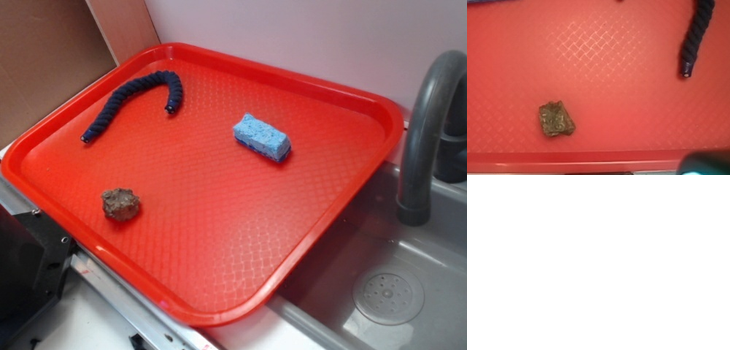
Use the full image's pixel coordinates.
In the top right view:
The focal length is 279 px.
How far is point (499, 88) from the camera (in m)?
0.30
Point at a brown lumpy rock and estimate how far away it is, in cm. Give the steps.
Location: (557, 119)
Endpoints: (555, 102), (558, 135)
Size in the image = sqrt((558 - 555)^2 + (135 - 102)^2) = 33 px
Real size: about 3.3 cm
Distance = focal length * real size / size in the image = 279 * 3.3 / 33 = 27.9 cm
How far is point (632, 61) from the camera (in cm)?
30.1
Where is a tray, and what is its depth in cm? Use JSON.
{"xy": [572, 161], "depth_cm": 27.5}
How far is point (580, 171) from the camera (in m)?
0.28
